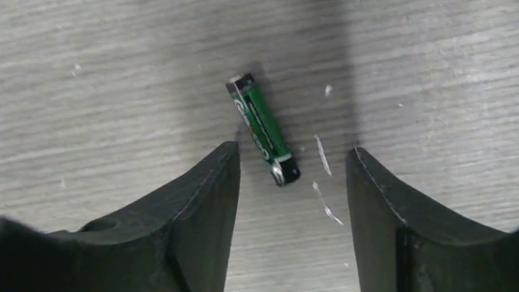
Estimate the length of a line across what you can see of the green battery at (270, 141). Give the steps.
True size ≈ 4.3 cm
Edge pixels: (236, 76), (291, 182)
Size in the image = √((291 − 236)² + (182 − 76)²) = 119 px
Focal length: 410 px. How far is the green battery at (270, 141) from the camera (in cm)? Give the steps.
Distance = focal length × true size / size in the image = 410 × 4.3 / 119 = 14.8 cm
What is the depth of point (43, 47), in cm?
14.8
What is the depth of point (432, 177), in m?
0.15
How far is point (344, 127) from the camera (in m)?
0.15
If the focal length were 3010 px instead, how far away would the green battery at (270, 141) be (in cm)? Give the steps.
Distance = focal length × true size / size in the image = 3010 × 4.3 / 119 = 108.8 cm
